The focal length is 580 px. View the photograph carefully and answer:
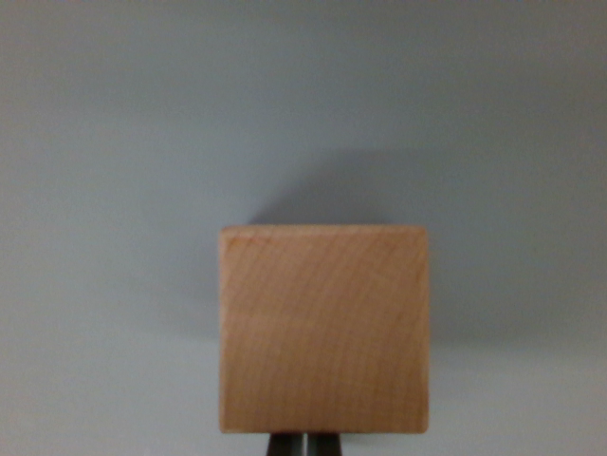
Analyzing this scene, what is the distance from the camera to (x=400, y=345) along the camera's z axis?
11.6 centimetres

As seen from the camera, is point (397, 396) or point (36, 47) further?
point (36, 47)

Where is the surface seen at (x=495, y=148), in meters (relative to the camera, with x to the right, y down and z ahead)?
(0.051, -0.023, 0.159)

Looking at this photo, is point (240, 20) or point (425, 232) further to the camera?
point (240, 20)

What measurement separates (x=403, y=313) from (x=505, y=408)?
2.63 inches

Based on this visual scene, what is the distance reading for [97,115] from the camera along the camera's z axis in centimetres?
15.9

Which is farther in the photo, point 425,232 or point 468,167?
point 468,167

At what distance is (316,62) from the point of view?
15.9cm

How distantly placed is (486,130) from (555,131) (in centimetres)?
1.9

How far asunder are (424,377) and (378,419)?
0.49 inches

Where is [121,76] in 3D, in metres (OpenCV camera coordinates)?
(-0.051, -0.043, 0.159)

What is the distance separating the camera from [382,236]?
116mm

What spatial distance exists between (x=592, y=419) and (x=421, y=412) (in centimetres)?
7.4

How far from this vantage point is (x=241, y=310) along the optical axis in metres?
0.117

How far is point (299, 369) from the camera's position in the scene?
0.117 m

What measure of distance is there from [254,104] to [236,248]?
0.057 metres

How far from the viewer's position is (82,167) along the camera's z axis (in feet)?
0.525

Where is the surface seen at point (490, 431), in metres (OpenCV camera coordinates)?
(0.051, 0.055, 0.162)

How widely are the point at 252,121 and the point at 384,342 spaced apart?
0.245 feet

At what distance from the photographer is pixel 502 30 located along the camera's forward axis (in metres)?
0.158

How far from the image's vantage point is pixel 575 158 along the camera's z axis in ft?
0.523
